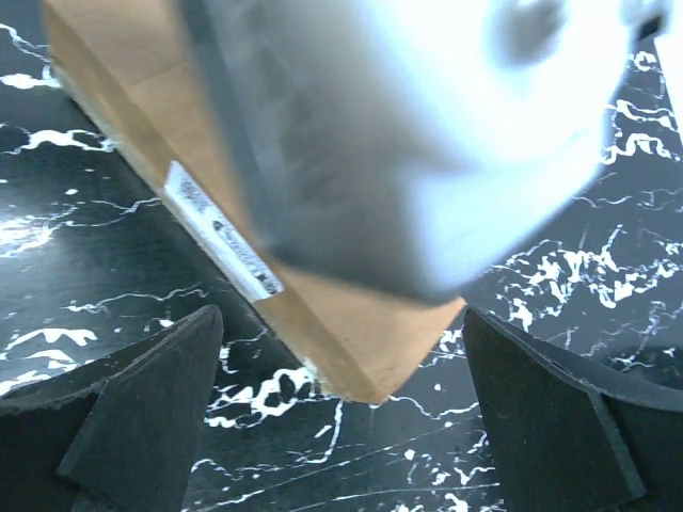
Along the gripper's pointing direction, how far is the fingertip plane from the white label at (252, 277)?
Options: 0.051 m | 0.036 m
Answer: 0.051 m
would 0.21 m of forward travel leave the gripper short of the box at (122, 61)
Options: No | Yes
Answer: No
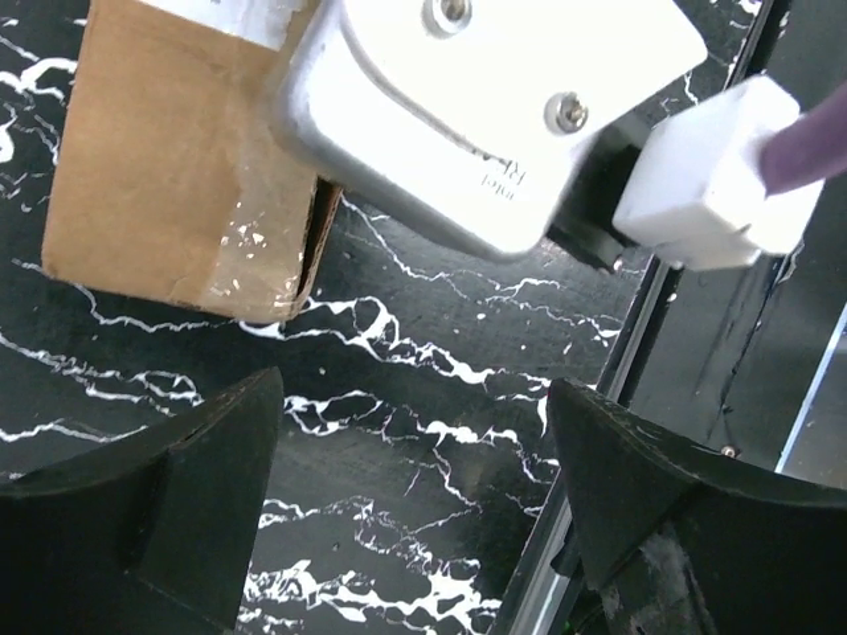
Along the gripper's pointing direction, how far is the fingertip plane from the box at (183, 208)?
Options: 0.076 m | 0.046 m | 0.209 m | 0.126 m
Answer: 0.046 m
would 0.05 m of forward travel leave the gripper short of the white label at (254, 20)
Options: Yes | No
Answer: Yes
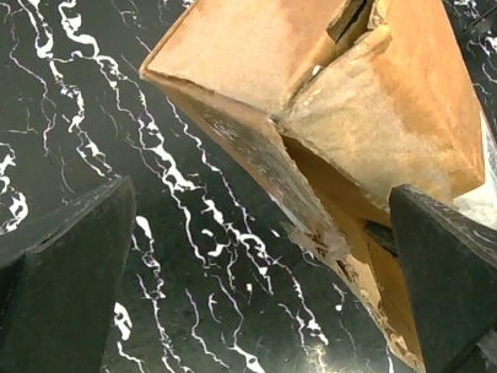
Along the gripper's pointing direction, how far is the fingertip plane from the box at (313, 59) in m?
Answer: 0.011 m.
